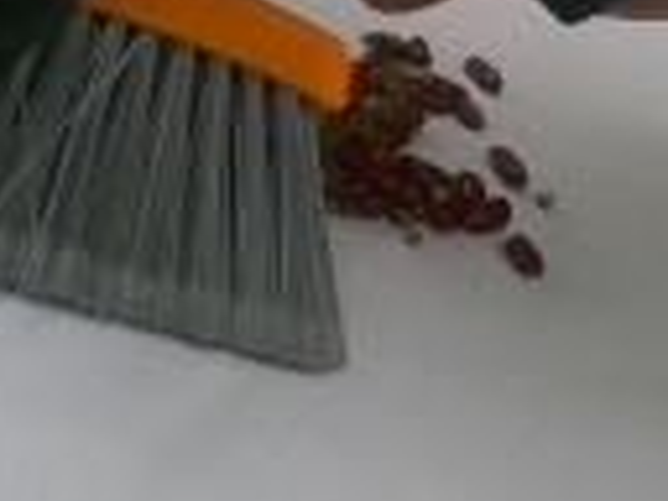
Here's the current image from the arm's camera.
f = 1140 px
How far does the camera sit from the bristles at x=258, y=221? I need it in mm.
251 millimetres, roughly.
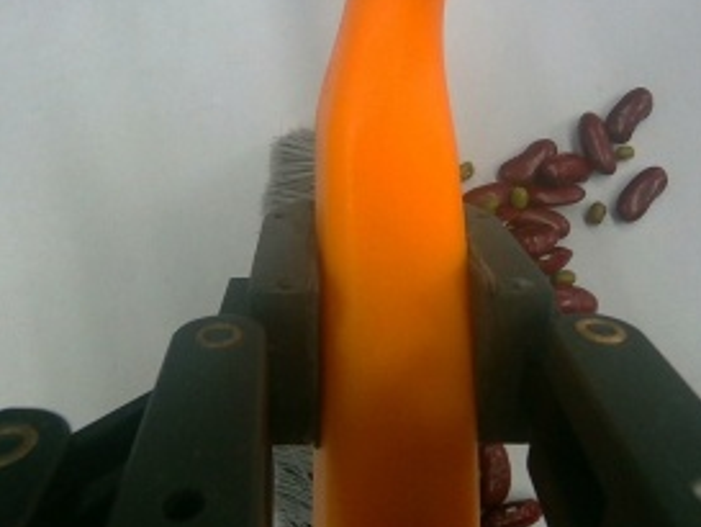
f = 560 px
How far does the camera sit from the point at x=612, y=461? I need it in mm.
55 millimetres, roughly.
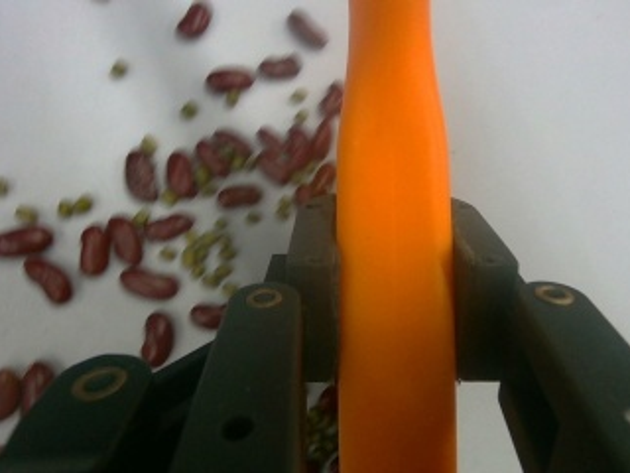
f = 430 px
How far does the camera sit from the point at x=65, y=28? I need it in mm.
146 millimetres, roughly.
